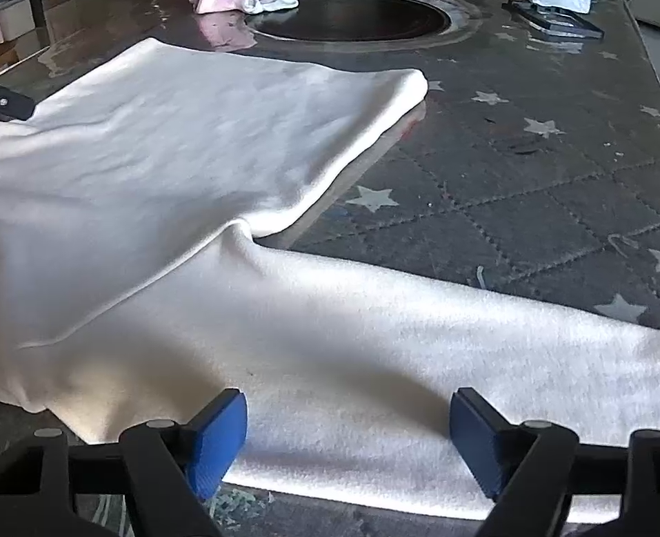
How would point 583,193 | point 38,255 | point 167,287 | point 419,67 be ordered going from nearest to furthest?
point 167,287 → point 38,255 → point 583,193 → point 419,67

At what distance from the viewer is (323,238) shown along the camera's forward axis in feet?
0.772

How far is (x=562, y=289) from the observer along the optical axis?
0.679 ft

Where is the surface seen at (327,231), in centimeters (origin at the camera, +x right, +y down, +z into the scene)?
(-0.1, -1.7, 23.9)

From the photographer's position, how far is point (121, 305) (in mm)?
195

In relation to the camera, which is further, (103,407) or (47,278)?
(47,278)

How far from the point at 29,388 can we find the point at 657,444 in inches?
7.55

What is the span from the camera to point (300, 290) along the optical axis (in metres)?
0.196

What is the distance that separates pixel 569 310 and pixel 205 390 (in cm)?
14.0

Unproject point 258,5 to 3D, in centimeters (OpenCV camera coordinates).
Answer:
(-8.5, -30.9, 54.4)

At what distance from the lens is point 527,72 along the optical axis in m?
0.390

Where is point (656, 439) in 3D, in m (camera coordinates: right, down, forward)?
(0.059, 0.031, 0.075)

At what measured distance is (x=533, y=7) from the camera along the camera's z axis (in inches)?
21.94

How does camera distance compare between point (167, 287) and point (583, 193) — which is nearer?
point (167, 287)

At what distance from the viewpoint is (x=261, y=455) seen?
0.499ft

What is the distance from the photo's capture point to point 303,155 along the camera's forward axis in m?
0.277

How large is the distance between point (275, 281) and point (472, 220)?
0.345 ft

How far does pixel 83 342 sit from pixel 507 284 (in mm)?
176

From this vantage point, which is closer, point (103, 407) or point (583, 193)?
point (103, 407)

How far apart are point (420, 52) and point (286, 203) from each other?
26.1 centimetres

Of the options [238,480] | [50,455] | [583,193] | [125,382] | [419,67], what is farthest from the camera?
[419,67]

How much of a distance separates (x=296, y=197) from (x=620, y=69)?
38.1cm

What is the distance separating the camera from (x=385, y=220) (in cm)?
24.4
